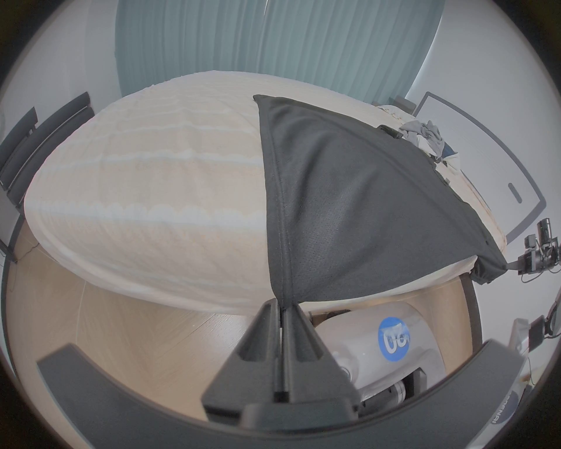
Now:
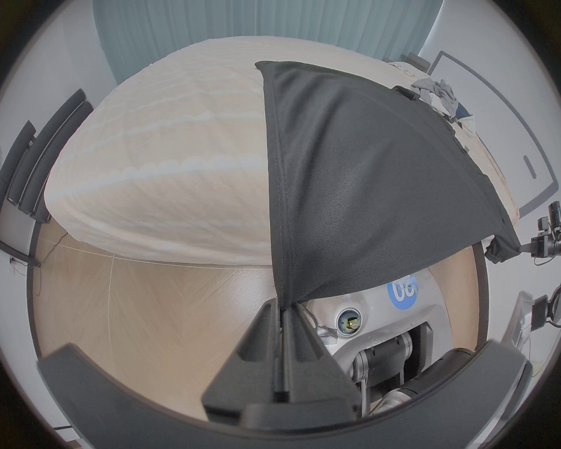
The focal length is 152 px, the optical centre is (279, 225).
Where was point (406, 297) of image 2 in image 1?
[398, 348]
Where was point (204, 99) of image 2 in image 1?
[189, 134]
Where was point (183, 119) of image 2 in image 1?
[162, 155]
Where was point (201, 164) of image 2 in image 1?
[170, 215]
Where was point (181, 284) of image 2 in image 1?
[154, 322]
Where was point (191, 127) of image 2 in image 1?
[168, 165]
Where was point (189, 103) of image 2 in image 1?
[173, 136]
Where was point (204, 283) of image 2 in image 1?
[179, 325]
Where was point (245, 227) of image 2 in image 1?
[220, 286]
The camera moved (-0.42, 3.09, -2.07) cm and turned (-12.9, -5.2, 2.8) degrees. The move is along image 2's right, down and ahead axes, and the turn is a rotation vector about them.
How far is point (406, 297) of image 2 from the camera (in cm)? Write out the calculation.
Match in image 1: (398, 348)
Lens distortion: too large to triangulate
Depth by eye: about 25.1 cm
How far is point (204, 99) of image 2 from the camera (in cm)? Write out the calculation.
Match in image 1: (189, 134)
Lens distortion: too large to triangulate
Depth by eye: about 16.8 cm
